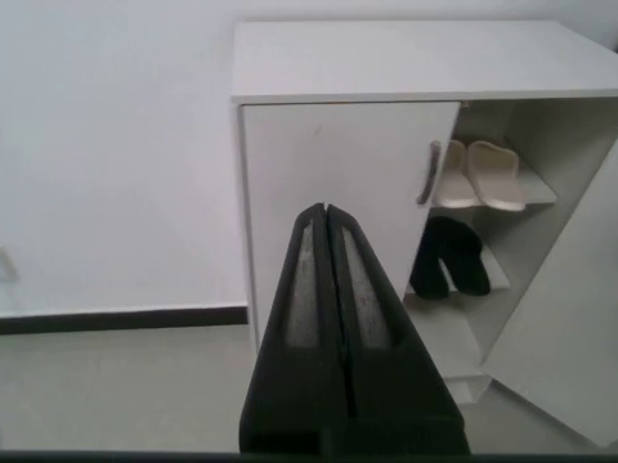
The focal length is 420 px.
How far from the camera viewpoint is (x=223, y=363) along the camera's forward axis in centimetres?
92.5

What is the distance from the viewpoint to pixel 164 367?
91.0cm

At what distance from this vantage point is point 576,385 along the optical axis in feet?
2.266

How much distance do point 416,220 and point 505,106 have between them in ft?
1.060

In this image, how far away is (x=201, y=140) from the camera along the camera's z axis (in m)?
0.680

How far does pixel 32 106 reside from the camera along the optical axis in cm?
61.3

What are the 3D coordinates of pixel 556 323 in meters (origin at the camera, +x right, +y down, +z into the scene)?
(0.374, 0.139, 0.653)

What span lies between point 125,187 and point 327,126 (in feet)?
1.493

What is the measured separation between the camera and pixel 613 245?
21.47 inches

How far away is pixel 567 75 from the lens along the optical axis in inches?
17.75

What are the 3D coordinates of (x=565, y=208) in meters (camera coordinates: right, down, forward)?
(0.345, -0.030, 0.584)

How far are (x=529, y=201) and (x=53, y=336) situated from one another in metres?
0.999

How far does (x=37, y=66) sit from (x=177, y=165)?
23.5 centimetres

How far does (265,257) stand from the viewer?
1.700 feet

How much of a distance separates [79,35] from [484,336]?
83.2cm

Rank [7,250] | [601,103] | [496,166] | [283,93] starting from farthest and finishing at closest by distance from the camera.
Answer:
[7,250]
[496,166]
[601,103]
[283,93]

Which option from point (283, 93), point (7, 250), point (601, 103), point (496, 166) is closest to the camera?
point (283, 93)

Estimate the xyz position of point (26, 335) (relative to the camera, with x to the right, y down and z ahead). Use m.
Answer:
(-0.650, 0.238, 0.944)

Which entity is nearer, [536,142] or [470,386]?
[536,142]

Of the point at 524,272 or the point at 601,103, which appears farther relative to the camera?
the point at 524,272

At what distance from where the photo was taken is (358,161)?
445 millimetres

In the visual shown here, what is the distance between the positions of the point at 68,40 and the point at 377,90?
44.0cm

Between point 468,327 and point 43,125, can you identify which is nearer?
point 43,125
